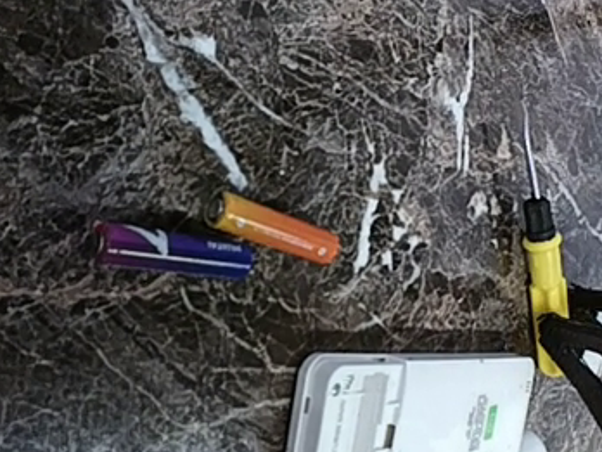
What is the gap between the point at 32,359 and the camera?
0.420ft

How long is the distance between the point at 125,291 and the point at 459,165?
0.15 metres

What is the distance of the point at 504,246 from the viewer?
0.872 ft

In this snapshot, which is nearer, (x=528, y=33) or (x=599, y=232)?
(x=528, y=33)

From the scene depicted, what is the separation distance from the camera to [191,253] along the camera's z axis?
14.6 centimetres

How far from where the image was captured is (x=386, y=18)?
20.7 cm

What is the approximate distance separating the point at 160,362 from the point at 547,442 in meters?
0.27

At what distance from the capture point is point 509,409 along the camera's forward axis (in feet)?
0.80

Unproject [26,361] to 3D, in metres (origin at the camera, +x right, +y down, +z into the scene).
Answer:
(-0.064, 0.032, 0.127)

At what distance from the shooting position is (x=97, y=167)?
0.14 metres

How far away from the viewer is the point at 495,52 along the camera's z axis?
0.26 meters

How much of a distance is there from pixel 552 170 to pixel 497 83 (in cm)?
7.0

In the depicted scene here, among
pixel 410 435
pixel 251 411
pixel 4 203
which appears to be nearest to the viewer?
pixel 4 203

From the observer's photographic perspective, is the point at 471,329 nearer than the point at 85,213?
No

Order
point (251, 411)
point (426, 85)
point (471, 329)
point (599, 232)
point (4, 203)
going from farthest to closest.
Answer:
point (599, 232)
point (471, 329)
point (426, 85)
point (251, 411)
point (4, 203)

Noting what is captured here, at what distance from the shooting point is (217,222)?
0.505ft

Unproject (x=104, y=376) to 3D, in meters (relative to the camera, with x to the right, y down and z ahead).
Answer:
(-0.049, 0.038, 0.141)

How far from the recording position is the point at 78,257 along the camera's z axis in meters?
0.14

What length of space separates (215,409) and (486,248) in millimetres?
147

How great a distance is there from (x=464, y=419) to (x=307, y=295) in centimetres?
9.0

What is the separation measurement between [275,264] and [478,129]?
12.3 cm

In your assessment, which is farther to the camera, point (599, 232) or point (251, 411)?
point (599, 232)

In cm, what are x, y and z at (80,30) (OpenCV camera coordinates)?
(-5.4, -4.8, 13.3)
